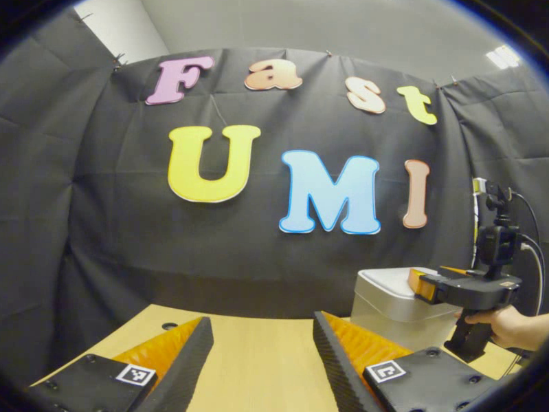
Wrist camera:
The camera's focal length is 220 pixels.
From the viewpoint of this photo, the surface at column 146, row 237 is 74 cm away.
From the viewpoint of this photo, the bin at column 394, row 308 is 30 cm away.
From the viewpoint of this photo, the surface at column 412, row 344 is 26 cm away.
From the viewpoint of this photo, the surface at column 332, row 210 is 81 cm away.
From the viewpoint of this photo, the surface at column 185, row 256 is 75 cm away.
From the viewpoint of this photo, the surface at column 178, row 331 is 11 cm away.
